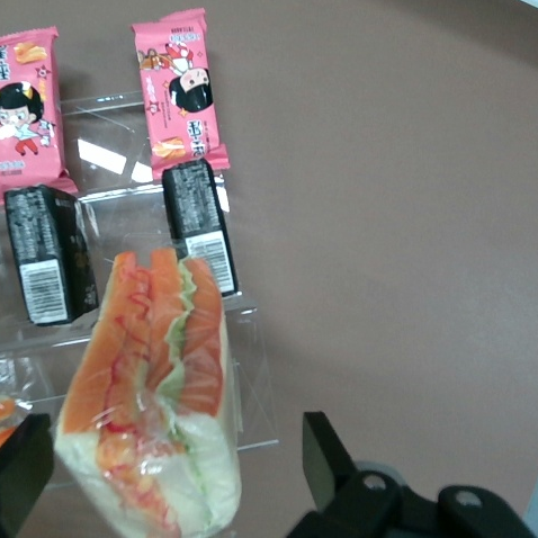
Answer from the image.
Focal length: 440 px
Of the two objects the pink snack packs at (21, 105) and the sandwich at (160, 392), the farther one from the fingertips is the pink snack packs.
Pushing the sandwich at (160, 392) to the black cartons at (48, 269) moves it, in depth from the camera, farther
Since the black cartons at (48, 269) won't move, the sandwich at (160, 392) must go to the left in the image to meet it.
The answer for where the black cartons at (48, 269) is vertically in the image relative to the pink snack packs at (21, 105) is down.
